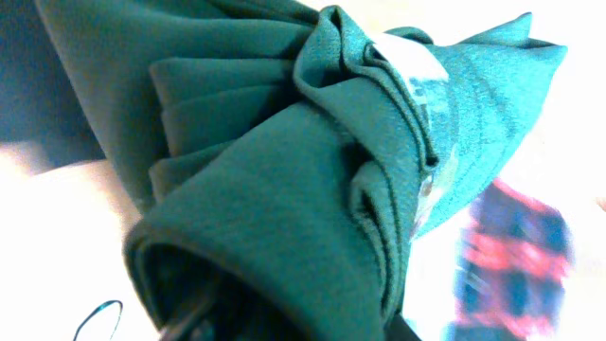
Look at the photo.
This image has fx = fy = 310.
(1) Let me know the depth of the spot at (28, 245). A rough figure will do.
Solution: It's about 19 cm away.
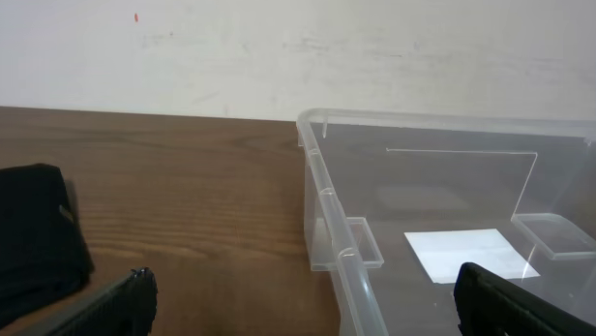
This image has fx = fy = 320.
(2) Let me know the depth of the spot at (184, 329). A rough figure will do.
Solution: It's about 25 cm away.
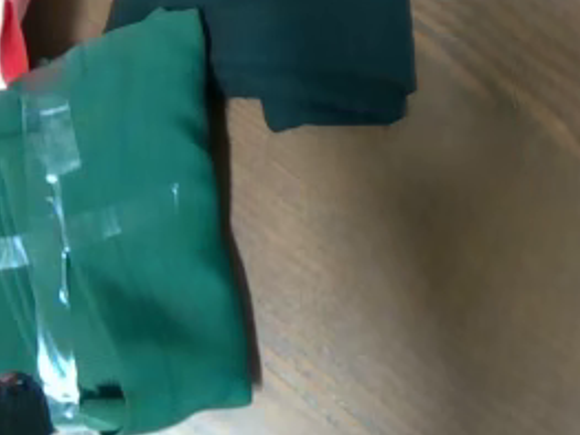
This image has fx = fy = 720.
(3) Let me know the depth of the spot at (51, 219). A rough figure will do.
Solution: It's about 30 cm away.
